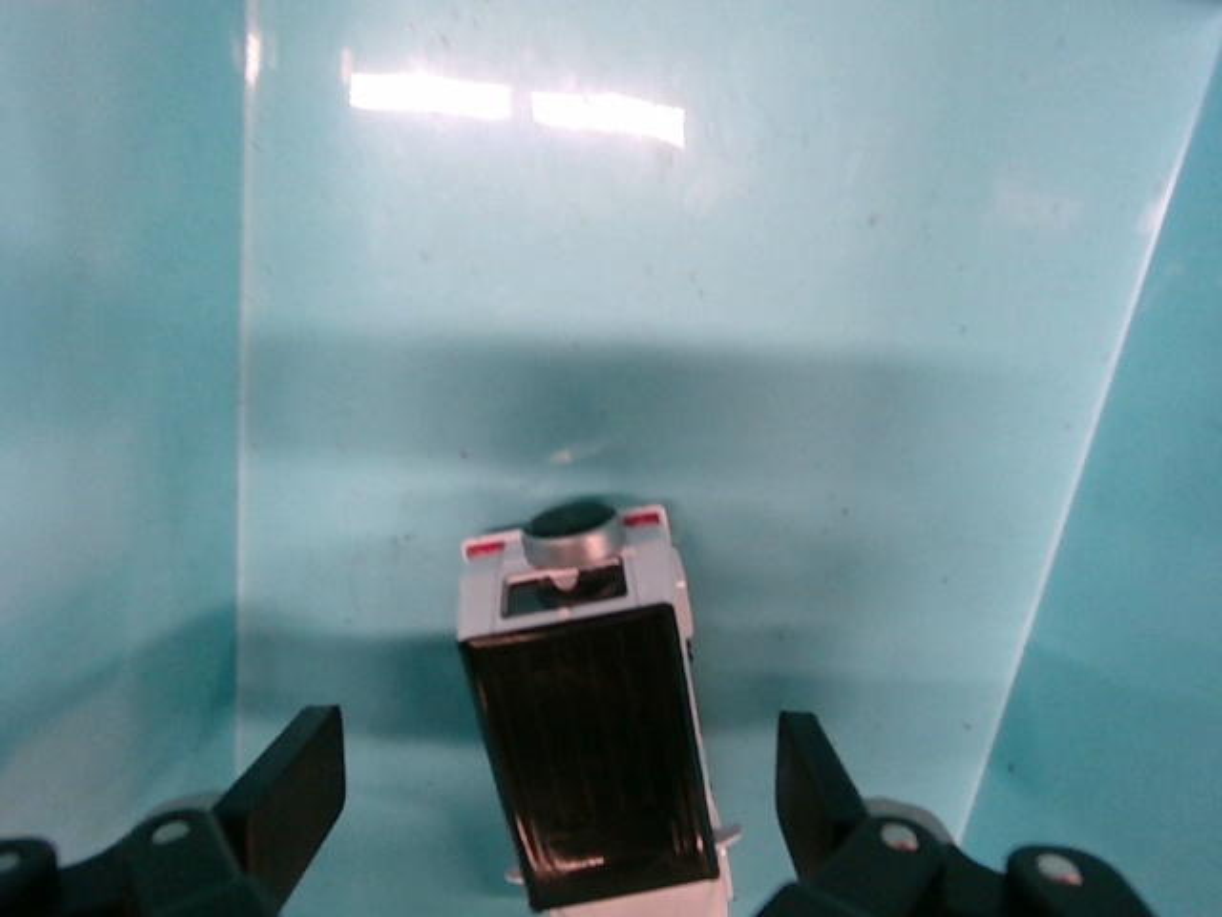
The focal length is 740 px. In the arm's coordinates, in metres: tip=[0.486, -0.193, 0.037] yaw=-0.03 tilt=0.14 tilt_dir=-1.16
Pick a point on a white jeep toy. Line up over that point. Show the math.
White jeep toy: at (587, 719)
Spot straight below the gripper: (566, 730)
Error right in the image ≈ 0.004 m
Error up in the image ≈ 0.010 m
Image right, in the arm's axes = (cos(yaw), sin(yaw)) = (cos(-0.03), sin(-0.03)) = (1.000, -0.030)
Image up, in the arm's axes = (-sin(yaw), cos(yaw)) = (0.030, 1.000)
Move = error right × image right + error up × image up = 0.004 × (1.000, -0.030) + 0.010 × (0.030, 1.000) = (0.004, 0.010) m
Target = tip + move = (0.486, -0.193) + (0.004, 0.010) = (0.490, -0.183) m
Length of the move = √(0.004² + 0.010²) = 0.011 m
Already lined up (within 0.02 m)? 0.011 < 0.02, so yes
